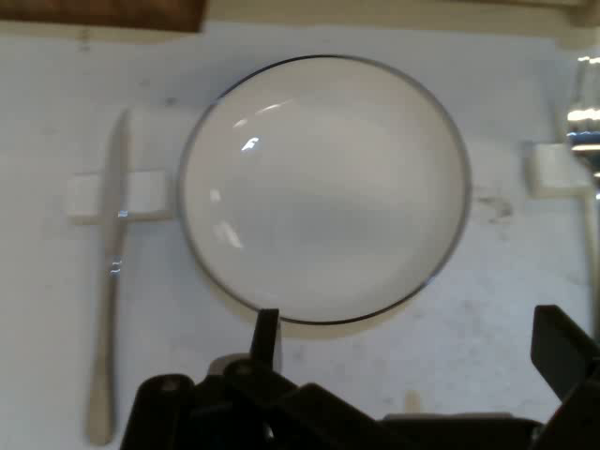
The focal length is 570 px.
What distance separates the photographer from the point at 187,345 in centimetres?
37.2

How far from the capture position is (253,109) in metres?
0.394

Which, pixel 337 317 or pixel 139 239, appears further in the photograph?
pixel 139 239

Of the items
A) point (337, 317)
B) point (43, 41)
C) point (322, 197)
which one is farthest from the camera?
point (43, 41)

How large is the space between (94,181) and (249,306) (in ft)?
0.480

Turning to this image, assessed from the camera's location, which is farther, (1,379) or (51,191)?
(51,191)

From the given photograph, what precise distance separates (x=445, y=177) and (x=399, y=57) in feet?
0.339

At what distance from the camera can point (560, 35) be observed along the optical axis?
1.344ft

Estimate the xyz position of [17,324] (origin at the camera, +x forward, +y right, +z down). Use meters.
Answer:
(0.391, -0.193, 0.069)

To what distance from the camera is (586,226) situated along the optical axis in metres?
0.366

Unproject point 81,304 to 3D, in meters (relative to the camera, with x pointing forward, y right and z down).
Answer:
(0.390, -0.150, 0.055)

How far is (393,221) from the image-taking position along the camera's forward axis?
37.9 centimetres

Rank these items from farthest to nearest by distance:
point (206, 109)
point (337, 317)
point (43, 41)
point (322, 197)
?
point (43, 41) → point (206, 109) → point (322, 197) → point (337, 317)

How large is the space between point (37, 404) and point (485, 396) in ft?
0.928

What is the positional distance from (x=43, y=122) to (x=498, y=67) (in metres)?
0.341

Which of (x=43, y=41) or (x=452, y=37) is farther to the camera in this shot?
(x=43, y=41)

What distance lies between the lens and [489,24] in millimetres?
418

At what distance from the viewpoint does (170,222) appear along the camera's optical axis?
0.400 metres

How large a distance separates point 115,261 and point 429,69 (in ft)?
0.859

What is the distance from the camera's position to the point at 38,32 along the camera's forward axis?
46.8 cm

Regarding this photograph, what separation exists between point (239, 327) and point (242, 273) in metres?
0.036

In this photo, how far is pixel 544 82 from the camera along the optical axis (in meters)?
0.400

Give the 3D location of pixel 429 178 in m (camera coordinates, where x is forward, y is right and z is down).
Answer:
(0.382, 0.087, -0.031)
